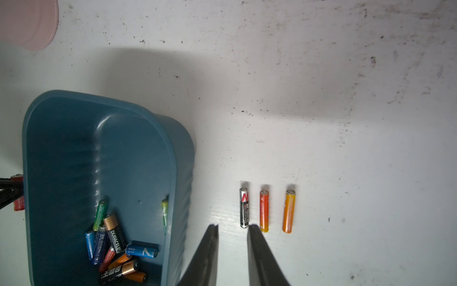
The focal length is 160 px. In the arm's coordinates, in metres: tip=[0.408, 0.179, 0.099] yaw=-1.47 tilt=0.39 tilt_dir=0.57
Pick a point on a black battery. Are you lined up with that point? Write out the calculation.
Black battery: pixel (244, 207)
Going straight down, the gripper lands at: (243, 180)
Gap right in the image ≈ 0.001 m
Gap up in the image ≈ -0.027 m
Image right, in the arm's axes = (cos(yaw), sin(yaw)) = (cos(-1.47), sin(-1.47)) = (0.101, -0.995)
Image up, in the arm's axes = (-sin(yaw), cos(yaw)) = (0.995, 0.101)
Move = gap right * image right + gap up * image up = 0.001 * (0.101, -0.995) + (-0.027) * (0.995, 0.101) = (-0.027, -0.004) m
Goal = tip + move = (0.408, 0.179) + (-0.027, -0.004) = (0.381, 0.175) m
Length of the move = sqrt((-0.027)^2 + (-0.004)^2) = 0.027 m
Lined up (within 0.02 m)? 0.027 >= 0.02, so no
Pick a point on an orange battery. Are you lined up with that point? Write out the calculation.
Orange battery: pixel (289, 211)
Going straight down, the gripper lands at: (243, 180)
Gap right in the image ≈ 0.050 m
Gap up in the image ≈ -0.026 m
Image right, in the arm's axes = (cos(yaw), sin(yaw)) = (cos(-1.47), sin(-1.47)) = (0.101, -0.995)
Image up, in the arm's axes = (-sin(yaw), cos(yaw)) = (0.995, 0.101)
Move = gap right * image right + gap up * image up = 0.050 * (0.101, -0.995) + (-0.026) * (0.995, 0.101) = (-0.021, -0.052) m
Goal = tip + move = (0.408, 0.179) + (-0.021, -0.052) = (0.387, 0.127) m
Length of the move = sqrt((-0.021)^2 + (-0.052)^2) = 0.056 m
Lined up (within 0.02 m)? 0.056 >= 0.02, so no
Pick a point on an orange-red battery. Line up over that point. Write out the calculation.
Orange-red battery: pixel (264, 211)
Going straight down, the gripper lands at: (243, 180)
Gap right in the image ≈ 0.023 m
Gap up in the image ≈ -0.029 m
Image right, in the arm's axes = (cos(yaw), sin(yaw)) = (cos(-1.47), sin(-1.47)) = (0.101, -0.995)
Image up, in the arm's axes = (-sin(yaw), cos(yaw)) = (0.995, 0.101)
Move = gap right * image right + gap up * image up = 0.023 * (0.101, -0.995) + (-0.029) * (0.995, 0.101) = (-0.027, -0.026) m
Goal = tip + move = (0.408, 0.179) + (-0.027, -0.026) = (0.381, 0.153) m
Length of the move = sqrt((-0.027)^2 + (-0.026)^2) = 0.037 m
Lined up before moving (within 0.02 m)? 0.037 >= 0.02, so no
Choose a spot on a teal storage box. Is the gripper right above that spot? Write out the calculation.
Teal storage box: pixel (62, 148)
Going straight down, the gripper lands at: (243, 180)
Gap right in the image ≈ -0.206 m
Gap up in the image ≈ 0.031 m
Image right, in the arm's axes = (cos(yaw), sin(yaw)) = (cos(-1.47), sin(-1.47)) = (0.101, -0.995)
Image up, in the arm's axes = (-sin(yaw), cos(yaw)) = (0.995, 0.101)
Move = gap right * image right + gap up * image up = -0.206 * (0.101, -0.995) + 0.031 * (0.995, 0.101) = (0.010, 0.208) m
Goal = tip + move = (0.408, 0.179) + (0.010, 0.208) = (0.418, 0.387) m
Length of the move = sqrt(0.010^2 + 0.208^2) = 0.208 m
Lined up (within 0.02 m)? 0.208 >= 0.02, so no
